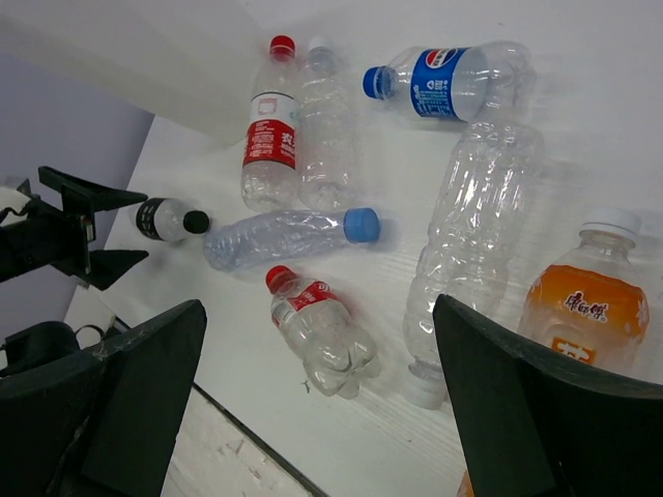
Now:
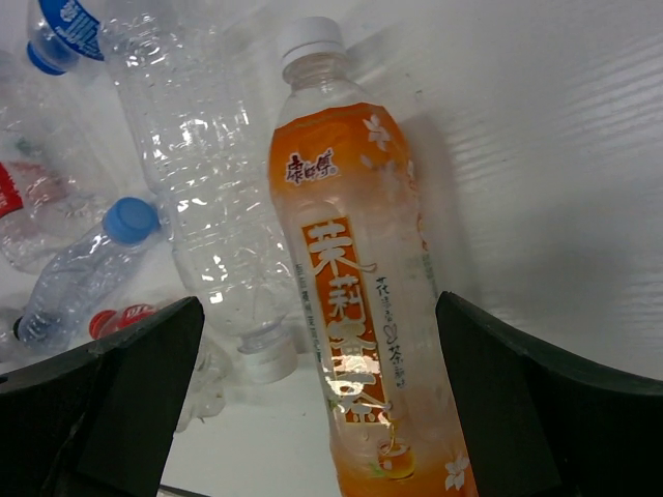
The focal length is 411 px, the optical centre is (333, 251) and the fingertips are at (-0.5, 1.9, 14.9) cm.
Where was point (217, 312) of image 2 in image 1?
[418, 336]
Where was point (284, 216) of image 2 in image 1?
[542, 322]
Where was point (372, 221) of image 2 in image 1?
[607, 364]
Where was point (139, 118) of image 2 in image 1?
[453, 189]
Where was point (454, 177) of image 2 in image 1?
[653, 360]
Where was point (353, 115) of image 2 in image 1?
[634, 294]
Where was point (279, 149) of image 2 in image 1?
[567, 280]
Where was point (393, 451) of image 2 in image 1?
out of view
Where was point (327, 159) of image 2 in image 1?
[601, 310]
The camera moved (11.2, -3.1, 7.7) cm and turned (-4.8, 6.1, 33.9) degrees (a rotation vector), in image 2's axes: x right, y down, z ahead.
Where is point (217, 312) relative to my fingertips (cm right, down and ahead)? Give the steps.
In image 1: (418, 336)
Lens distortion: small
Without the rotation = (418, 336) rotated by (4.8, -6.1, -33.9) degrees = (397, 254)
Disparity in x = 397 − 217 = 180 px
Pixels from centre = 397 − 333 = 64 px
Depth = (focal length × move right − pixels from centre × move ahead) / disparity = (411 × 11.2 − 64 × 7.7) / 180 = (4603.2 − 492.8) / 180 = 4110.4 / 180 = 22.8 cm
Right of the camera = (x − centre x) × depth / focal length = (217 − 333) × 22.8 / 411 = -6.4 cm
Down from the camera = (y − centre y) × depth / focal length = (312 − 251) × 22.8 / 411 = 3.4 cm
Offset = (right, down, depth) − fingertips = (-6.4, 3.4, 22.8) − (-0.5, 1.9, 14.9) = (-5.9, 1.5, 7.9) cm
Between the fingers? no
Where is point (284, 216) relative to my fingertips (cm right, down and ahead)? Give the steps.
In image 1: (542, 322)
Lens distortion: small
Without the rotation = (542, 322) rotated by (4.8, -6.1, -33.9) degrees = (486, 176)
Disparity in x = 486 − 284 = 202 px
Pixels from centre = 486 − 333 = 153 px
Depth = (focal length × move right − pixels from centre × move ahead) / disparity = (411 × 11.2 − 153 × 7.7) / 202 = (4603.2 − 1178.1) / 202 = 3425.1 / 202 = 17.0 cm
Right of the camera = (x − centre x) × depth / focal length = (284 − 333) × 17.0 / 411 = -2.0 cm
Down from the camera = (y − centre y) × depth / focal length = (216 − 251) × 17.0 / 411 = -1.4 cm
Offset = (right, down, depth) − fingertips = (-2.0, -1.4, 17.0) − (-0.5, 1.9, 14.9) = (-1.5, -3.3, 2.1) cm
Between the fingers? no
